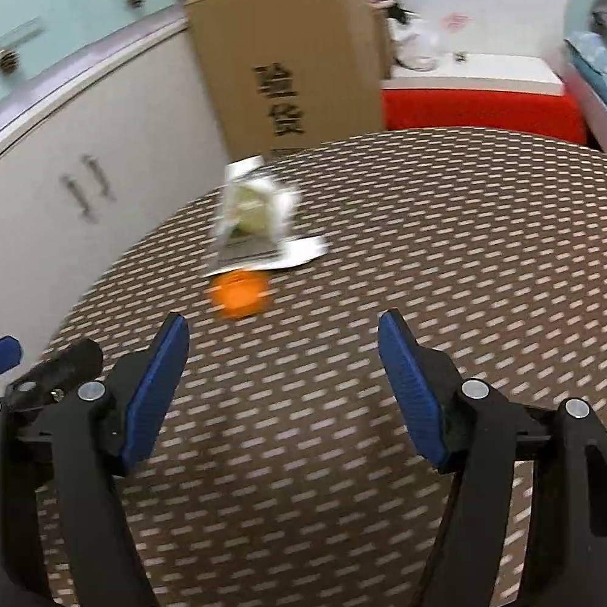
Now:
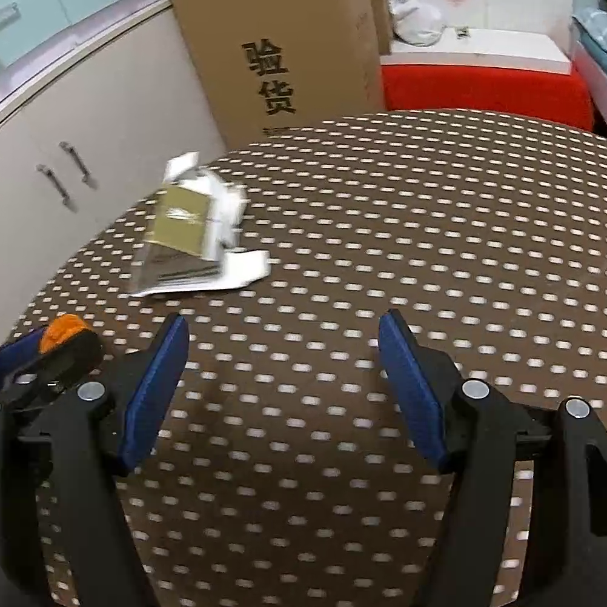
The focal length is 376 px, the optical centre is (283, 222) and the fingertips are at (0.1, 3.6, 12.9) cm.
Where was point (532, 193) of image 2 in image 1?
[529, 203]
